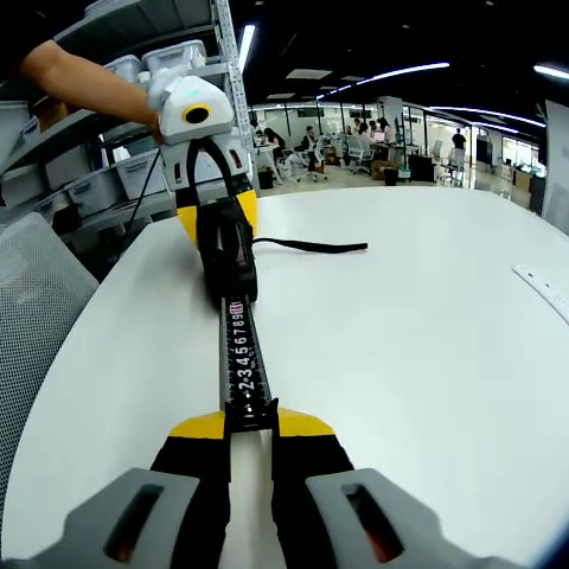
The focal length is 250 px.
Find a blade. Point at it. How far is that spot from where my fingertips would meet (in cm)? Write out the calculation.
Where the fingertips would meet: pixel (261, 407), depth ≈ 12.5 cm
Blade: pixel (245, 394), depth ≈ 12.5 cm
Forward = object depth − fingertip depth = 12.5 − 12.5 = 0.0 cm
Right of the fingertips ≈ -0.8 cm
Down from the fingertips ≈ -0.9 cm
Distance = √(forward² + right² + down²) = √(0.0² + (-0.8)² + (-0.9)²) = 1.2 cm
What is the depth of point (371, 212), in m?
0.39
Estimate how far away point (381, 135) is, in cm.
386.1
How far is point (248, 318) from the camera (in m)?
0.18
